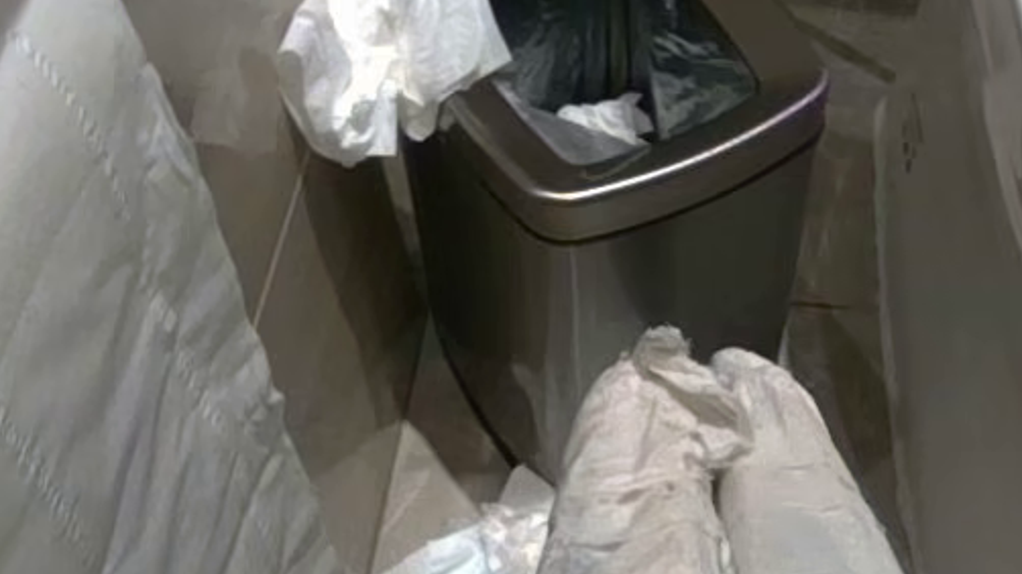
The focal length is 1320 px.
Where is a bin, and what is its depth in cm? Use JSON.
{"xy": [593, 239], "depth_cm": 64.6}
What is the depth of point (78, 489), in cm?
25.8
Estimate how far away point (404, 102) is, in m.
0.657
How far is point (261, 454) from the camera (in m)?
0.341
